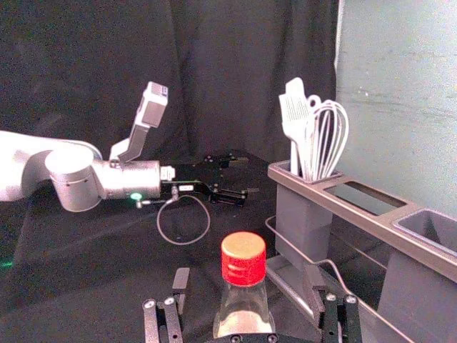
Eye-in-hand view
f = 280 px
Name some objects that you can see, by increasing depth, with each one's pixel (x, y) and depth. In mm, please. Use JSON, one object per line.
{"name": "glass bottle with red cap", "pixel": [244, 308], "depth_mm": 182}
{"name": "gray utensil holder", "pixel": [421, 301], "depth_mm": 211}
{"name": "gray utensil holder", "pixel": [303, 222], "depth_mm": 320}
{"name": "white slotted spatula", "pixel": [294, 88], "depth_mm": 343}

